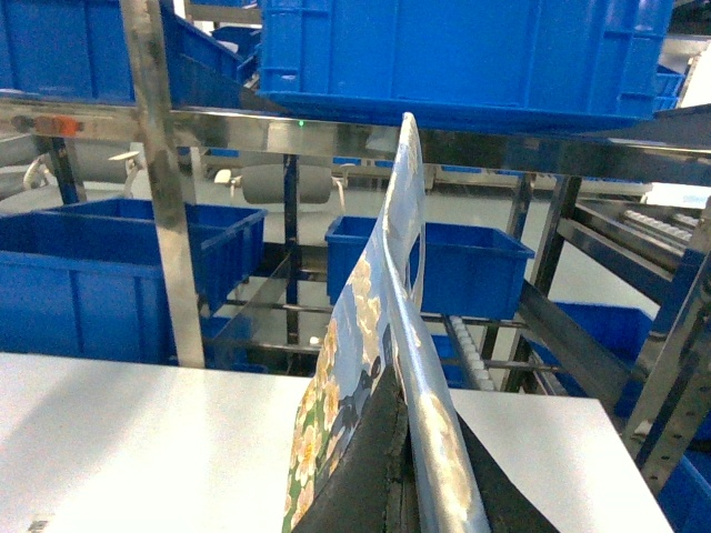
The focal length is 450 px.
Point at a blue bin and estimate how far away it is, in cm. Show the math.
Position in the image: (514, 66)
Endpoints: (260, 66), (656, 66)
Size in pixels = 656 - 260 = 396 px
True size ≈ 40.6 cm
Depth = focal length × true size / size in pixels = 450 × 40.6 / 396 = 46.1 cm
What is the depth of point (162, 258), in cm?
54.9
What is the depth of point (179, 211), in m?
0.524
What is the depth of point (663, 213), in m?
1.256
